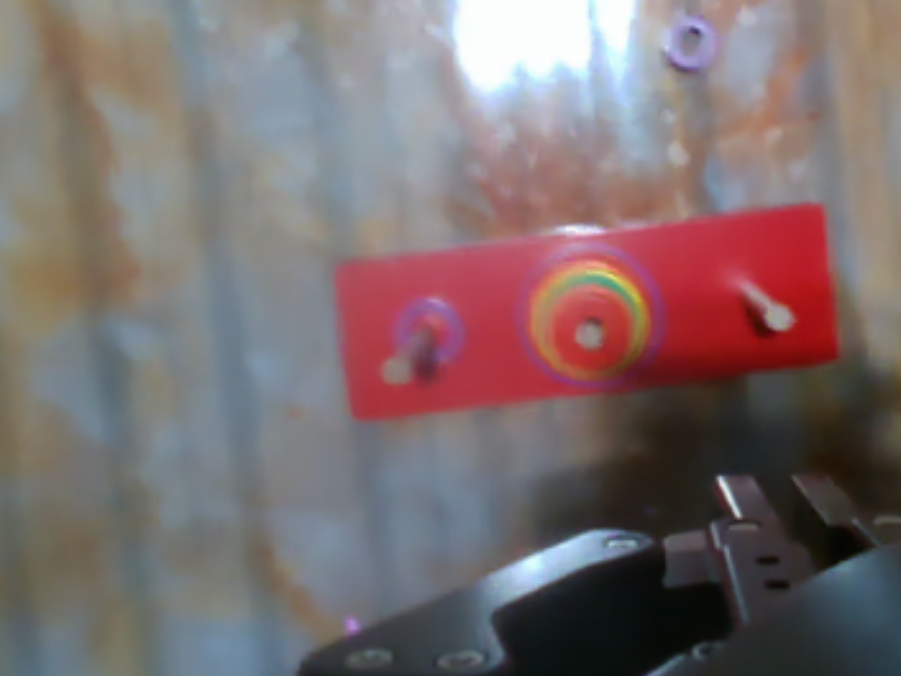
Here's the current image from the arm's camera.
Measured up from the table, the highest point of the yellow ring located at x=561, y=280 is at 2 inches.
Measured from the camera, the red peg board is 15 inches away.
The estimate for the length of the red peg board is 7 inches.
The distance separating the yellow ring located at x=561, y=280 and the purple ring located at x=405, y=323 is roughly 3 inches.
